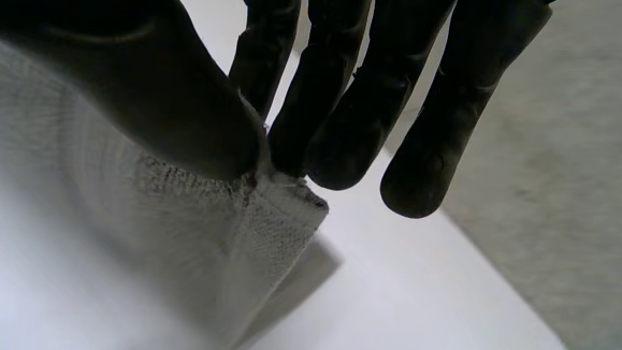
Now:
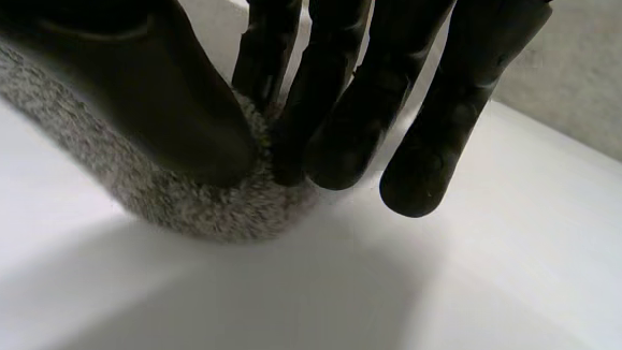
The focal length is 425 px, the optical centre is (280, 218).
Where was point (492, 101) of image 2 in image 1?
hidden
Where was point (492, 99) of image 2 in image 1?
hidden
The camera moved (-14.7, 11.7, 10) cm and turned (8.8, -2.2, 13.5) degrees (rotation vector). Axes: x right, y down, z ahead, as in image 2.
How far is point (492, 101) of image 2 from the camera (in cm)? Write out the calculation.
Match in image 1: hidden, so can't triangulate
Estimated depth ≈ 61.5 cm
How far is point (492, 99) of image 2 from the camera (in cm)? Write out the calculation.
Match in image 1: hidden, so can't triangulate
Estimated depth ≈ 62.0 cm
